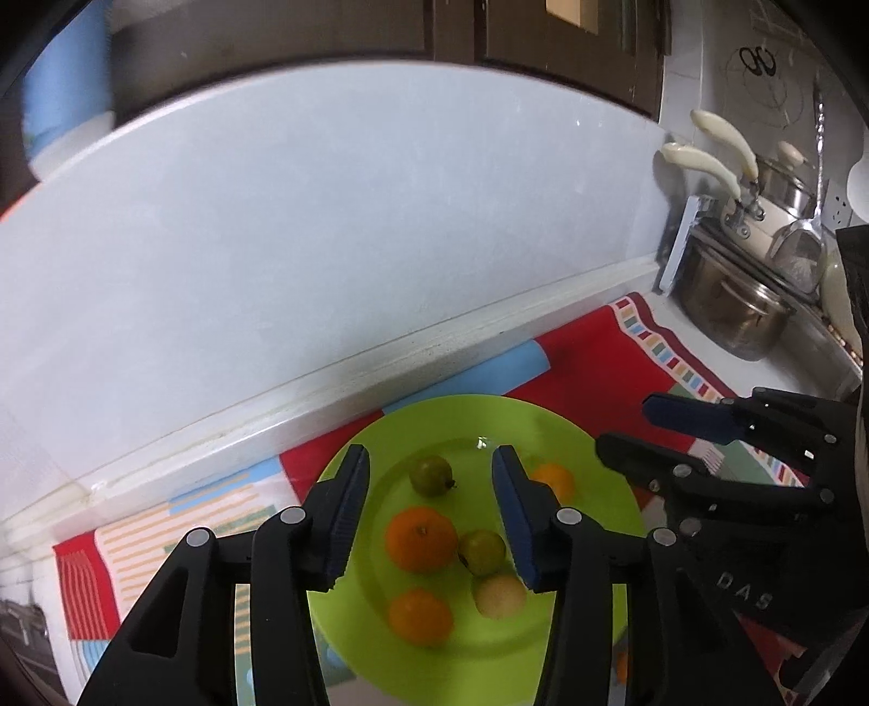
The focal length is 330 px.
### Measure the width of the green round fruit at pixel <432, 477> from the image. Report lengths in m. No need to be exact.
Looks like 0.03 m.

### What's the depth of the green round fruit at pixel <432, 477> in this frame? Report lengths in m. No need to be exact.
Close to 0.20 m.

